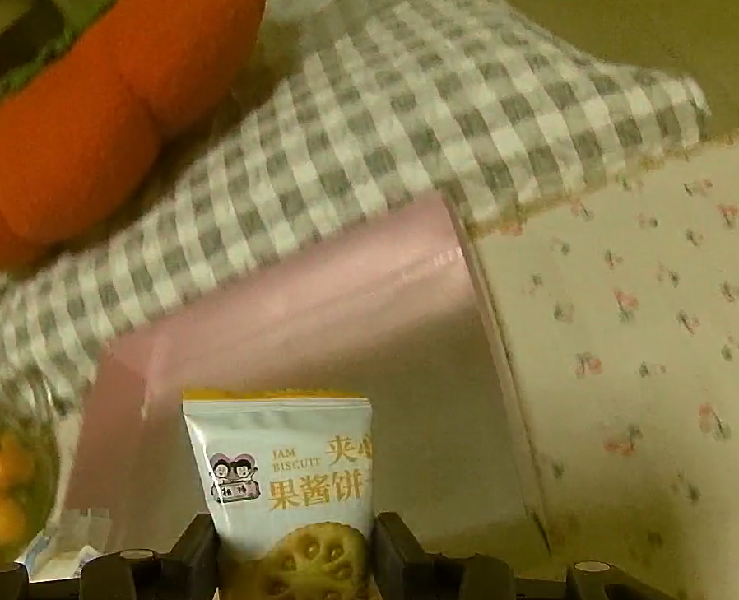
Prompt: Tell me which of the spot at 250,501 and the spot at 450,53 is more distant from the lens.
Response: The spot at 450,53

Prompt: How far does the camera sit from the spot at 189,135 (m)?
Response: 0.456 meters

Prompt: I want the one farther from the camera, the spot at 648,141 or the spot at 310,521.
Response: The spot at 648,141

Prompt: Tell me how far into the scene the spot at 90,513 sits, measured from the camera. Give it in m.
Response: 0.313 meters

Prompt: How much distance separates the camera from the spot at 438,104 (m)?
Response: 0.367 meters

